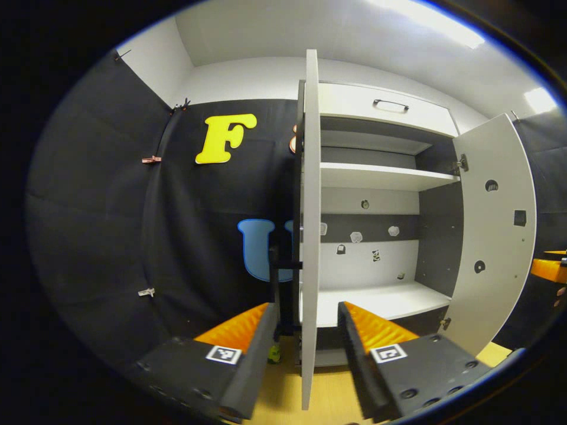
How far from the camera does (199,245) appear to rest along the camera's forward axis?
0.606 feet

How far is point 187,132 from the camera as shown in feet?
0.625

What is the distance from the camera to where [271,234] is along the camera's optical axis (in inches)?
7.10

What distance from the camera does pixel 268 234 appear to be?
0.180 metres

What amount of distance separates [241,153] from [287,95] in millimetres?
101

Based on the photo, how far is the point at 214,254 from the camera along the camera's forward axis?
18.3 centimetres

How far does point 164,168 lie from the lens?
18.9cm

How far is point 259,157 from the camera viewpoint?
184mm

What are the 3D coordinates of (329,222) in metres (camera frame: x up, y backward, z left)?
(-0.011, -0.173, -0.043)

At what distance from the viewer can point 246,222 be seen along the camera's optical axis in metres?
0.182

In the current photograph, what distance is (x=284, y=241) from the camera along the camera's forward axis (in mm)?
179

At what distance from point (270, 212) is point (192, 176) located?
0.099 metres

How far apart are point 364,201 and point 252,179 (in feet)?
0.372

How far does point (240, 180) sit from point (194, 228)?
0.249 ft

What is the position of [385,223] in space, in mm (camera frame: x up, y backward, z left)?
(-12, -170, -102)

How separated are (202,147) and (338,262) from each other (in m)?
0.202

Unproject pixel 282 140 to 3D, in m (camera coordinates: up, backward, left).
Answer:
(0.085, -0.183, 0.003)

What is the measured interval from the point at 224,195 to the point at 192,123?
117mm
